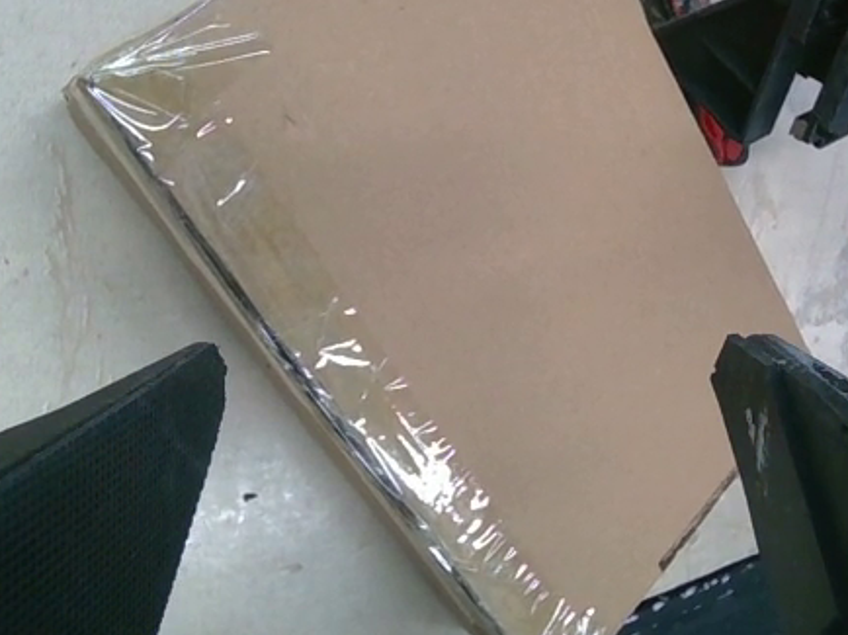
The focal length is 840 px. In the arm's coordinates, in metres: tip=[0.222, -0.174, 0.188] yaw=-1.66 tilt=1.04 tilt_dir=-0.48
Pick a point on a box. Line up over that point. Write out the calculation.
Box: pixel (399, 139)
Spot straight below the gripper: (282, 319)
Gap right in the picture ≈ 0.035 m
Gap up in the picture ≈ 0.055 m
Picture right, in the arm's axes = (cos(yaw), sin(yaw)) = (cos(-1.66), sin(-1.66)) = (-0.089, -0.996)
Picture up, in the arm's axes = (-sin(yaw), cos(yaw)) = (0.996, -0.089)
Move = gap right × picture right + gap up × picture up = 0.035 × (-0.089, -0.996) + 0.055 × (0.996, -0.089) = (0.052, -0.040) m
New position = tip + move = (0.222, -0.174) + (0.052, -0.040) = (0.274, -0.214) m
Length of the move = √(0.052² + (-0.040)²) = 0.066 m
Already lined up (within 0.02 m)? 0.066 ≥ 0.02, so no
